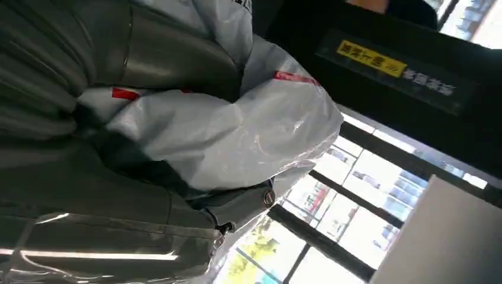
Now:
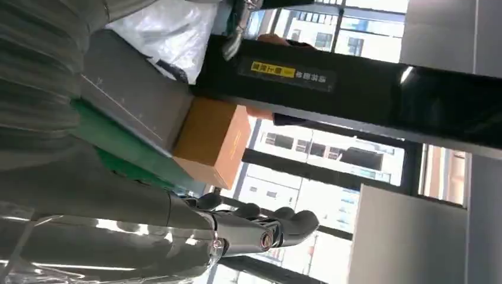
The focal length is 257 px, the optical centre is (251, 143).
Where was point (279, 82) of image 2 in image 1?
[374, 80]
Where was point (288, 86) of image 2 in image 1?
[388, 89]
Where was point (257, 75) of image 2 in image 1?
[343, 62]
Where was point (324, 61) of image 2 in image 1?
[456, 60]
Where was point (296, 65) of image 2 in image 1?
[408, 58]
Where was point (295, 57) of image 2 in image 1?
[412, 43]
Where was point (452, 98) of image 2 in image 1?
out of view
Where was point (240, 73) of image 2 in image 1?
[319, 53]
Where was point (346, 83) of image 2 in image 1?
[488, 106]
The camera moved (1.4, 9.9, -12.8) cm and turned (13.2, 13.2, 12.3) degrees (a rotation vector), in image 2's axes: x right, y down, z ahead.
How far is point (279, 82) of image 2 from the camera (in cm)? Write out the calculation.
Same point in image 1: (374, 80)
Lens distortion: small
With the camera's turn undone = (374, 80) rotated by (-13.2, -13.2, -12.3) degrees = (296, 126)
Disparity in y = 126 - 82 = 44 px
Pixels from centre = 126 - 143 = -17 px
Depth = (focal length * move down - pixels from centre * move ahead) / disparity = (257 * 9.9 - (-17) * (-12.8)) / 44 = (2544.3 - 217.6) / 44 = 2326.7 / 44 = 52.9 cm
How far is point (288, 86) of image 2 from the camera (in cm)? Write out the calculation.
Same point in image 1: (388, 89)
Lens distortion: small
With the camera's turn undone = (388, 89) rotated by (-13.2, -13.2, -12.3) degrees = (310, 132)
Disparity in y = 132 - 86 = 46 px
Pixels from centre = 132 - 143 = -11 px
Depth = (focal length * move down - pixels from centre * move ahead) / disparity = (257 * 9.9 - (-11) * (-12.8)) / 46 = (2544.3 - 140.8) / 46 = 2403.5 / 46 = 52.2 cm
